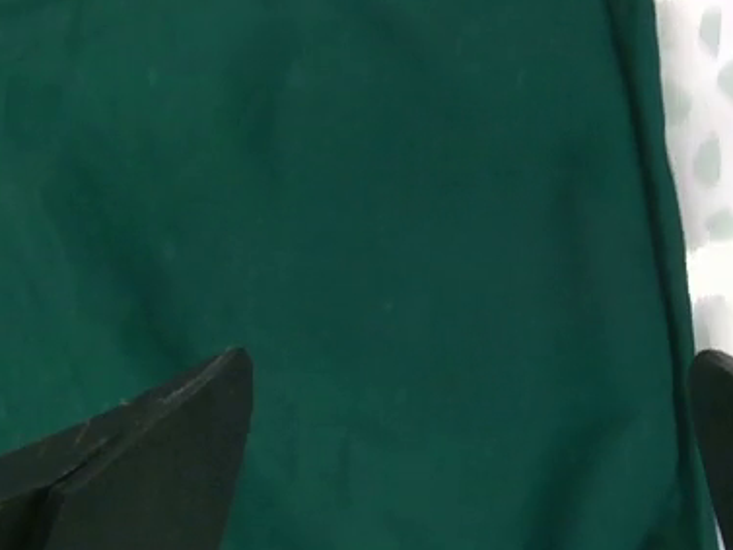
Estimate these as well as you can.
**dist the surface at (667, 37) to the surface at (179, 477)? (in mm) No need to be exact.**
202 mm.

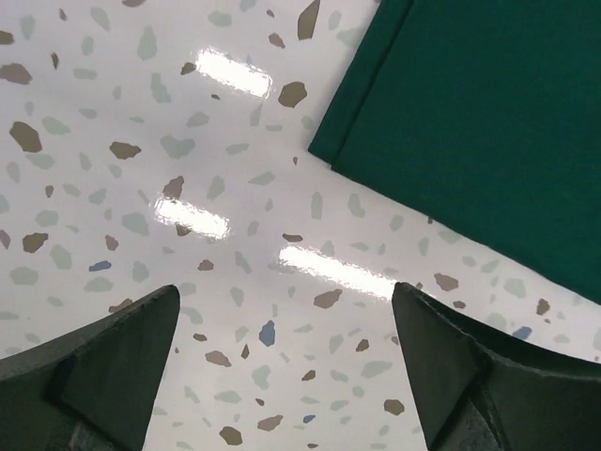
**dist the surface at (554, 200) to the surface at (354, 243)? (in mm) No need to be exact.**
145 mm.

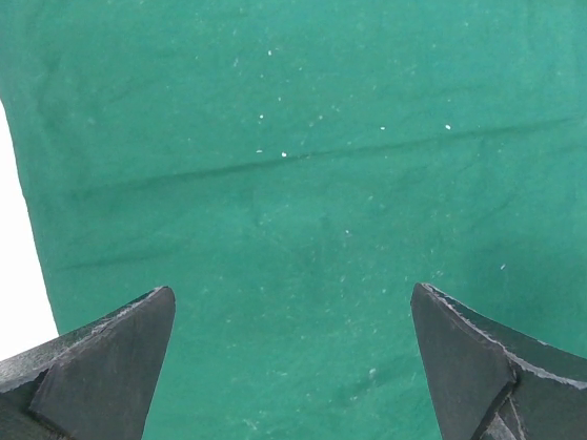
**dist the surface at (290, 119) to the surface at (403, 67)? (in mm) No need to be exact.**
93 mm.

